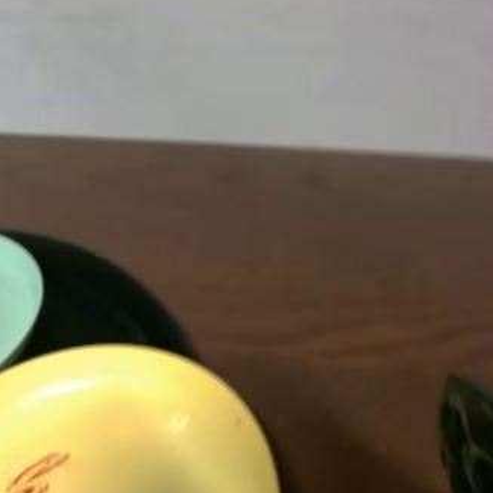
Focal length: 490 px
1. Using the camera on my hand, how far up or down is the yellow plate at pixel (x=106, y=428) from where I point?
down by 12.1 cm
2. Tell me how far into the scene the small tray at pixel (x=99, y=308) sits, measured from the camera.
roughly 34.5 cm
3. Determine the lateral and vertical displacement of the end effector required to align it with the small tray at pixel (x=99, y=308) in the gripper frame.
left by 6.4 cm, down by 11.8 cm
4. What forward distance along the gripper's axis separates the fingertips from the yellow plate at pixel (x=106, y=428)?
roughly 11.4 cm
